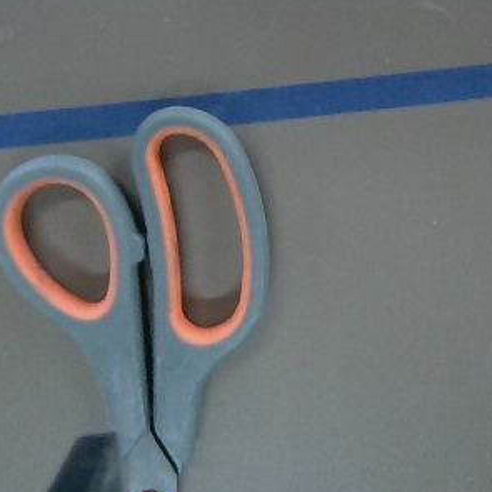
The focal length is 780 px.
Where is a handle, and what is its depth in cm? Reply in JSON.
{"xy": [189, 351], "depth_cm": 22.3}
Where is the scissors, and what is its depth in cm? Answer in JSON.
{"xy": [150, 359], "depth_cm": 22.8}
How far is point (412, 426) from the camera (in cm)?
24.0
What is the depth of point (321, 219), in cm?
23.1
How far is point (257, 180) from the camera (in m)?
0.230
